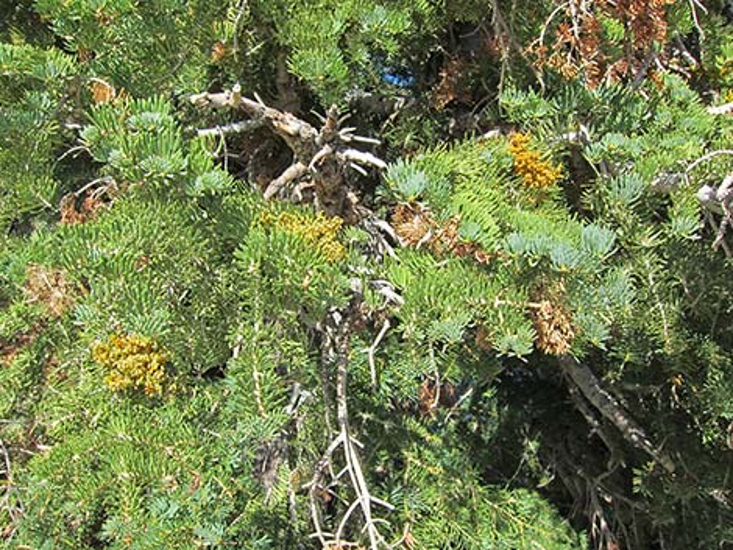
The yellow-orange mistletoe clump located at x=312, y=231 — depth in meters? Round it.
1.2
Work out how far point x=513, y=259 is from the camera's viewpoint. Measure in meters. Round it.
1.2
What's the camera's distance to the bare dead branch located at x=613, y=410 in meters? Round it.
1.7
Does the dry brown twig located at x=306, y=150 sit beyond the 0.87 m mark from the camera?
yes
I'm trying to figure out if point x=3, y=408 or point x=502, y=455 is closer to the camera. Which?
point x=3, y=408
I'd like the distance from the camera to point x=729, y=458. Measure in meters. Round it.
1.6
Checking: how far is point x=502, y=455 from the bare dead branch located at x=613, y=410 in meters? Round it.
0.3
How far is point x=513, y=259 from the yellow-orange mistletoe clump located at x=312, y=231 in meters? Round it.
0.2
